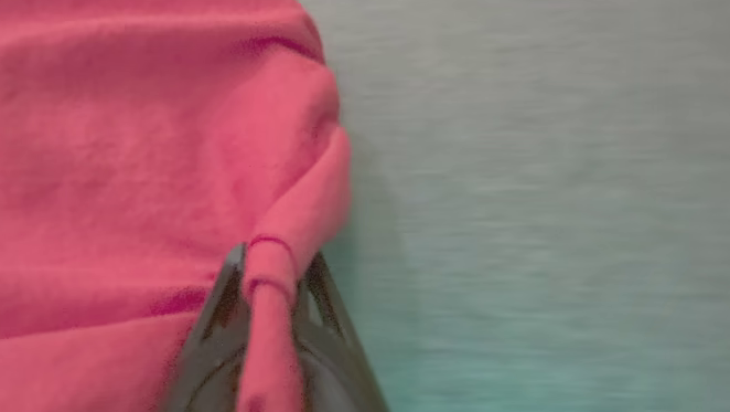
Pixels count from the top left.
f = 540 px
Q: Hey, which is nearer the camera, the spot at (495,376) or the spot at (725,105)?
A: That would be the spot at (495,376).
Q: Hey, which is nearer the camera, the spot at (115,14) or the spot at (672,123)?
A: That would be the spot at (672,123).
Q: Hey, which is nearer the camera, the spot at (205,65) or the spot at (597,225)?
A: That would be the spot at (597,225).
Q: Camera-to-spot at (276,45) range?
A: 6.8 inches.
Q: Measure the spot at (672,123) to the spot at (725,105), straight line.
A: I get 0.6 inches.
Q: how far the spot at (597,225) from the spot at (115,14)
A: They're about 6.5 inches apart.
